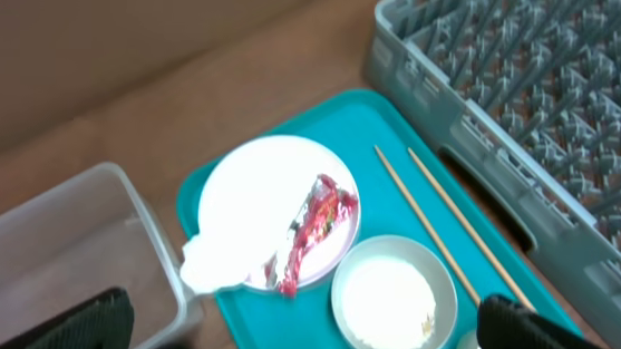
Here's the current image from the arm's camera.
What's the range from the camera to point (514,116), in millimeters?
About 462 millimeters
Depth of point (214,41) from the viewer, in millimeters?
About 542 millimeters
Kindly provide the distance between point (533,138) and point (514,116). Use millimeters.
About 36 millimeters
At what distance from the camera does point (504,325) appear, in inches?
About 3.3 inches
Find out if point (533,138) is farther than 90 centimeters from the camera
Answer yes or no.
No
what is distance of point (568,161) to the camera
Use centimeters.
About 44.0 centimeters
